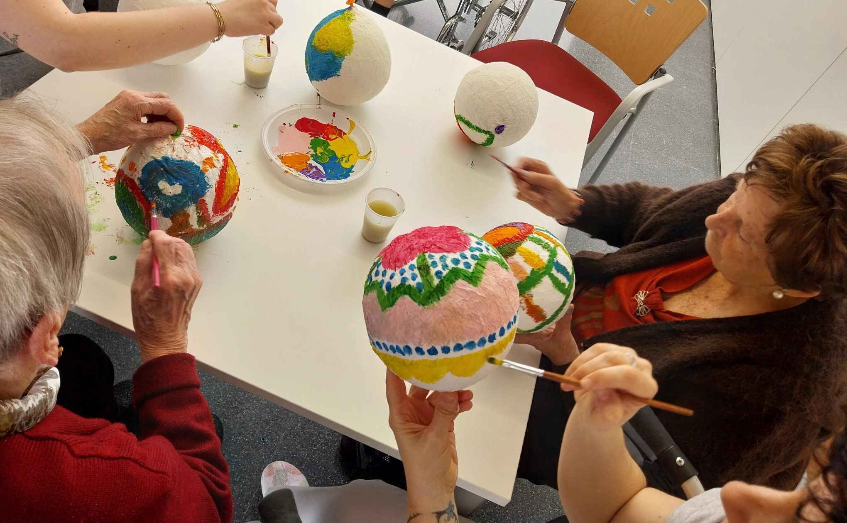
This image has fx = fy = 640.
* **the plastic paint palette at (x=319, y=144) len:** 18 cm
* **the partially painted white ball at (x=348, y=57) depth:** 95 cm
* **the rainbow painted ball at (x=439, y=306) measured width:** 16 cm
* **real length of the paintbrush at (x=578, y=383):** 20 cm
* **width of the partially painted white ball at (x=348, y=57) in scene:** 14 cm
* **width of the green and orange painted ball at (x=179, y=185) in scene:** 14 cm
